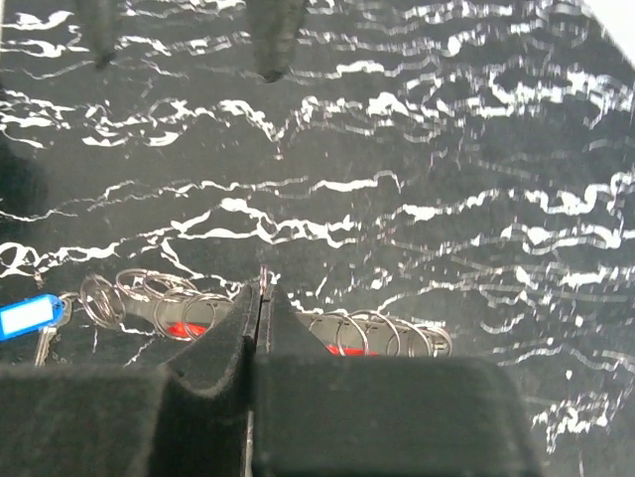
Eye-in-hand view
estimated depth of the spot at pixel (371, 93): 44.2 cm.
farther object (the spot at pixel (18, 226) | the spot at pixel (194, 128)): The spot at pixel (194, 128).
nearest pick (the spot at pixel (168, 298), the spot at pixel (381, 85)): The spot at pixel (168, 298).
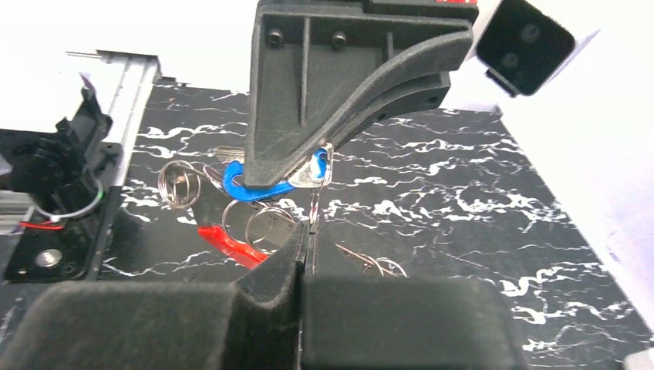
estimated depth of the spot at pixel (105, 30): 54.5 cm.
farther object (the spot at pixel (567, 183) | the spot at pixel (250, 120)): The spot at pixel (567, 183).
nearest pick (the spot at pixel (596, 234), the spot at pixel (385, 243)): The spot at pixel (385, 243).
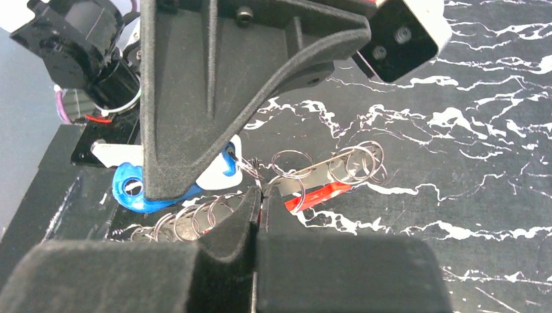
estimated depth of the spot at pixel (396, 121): 32.2 cm.
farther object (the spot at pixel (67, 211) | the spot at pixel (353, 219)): The spot at pixel (67, 211).
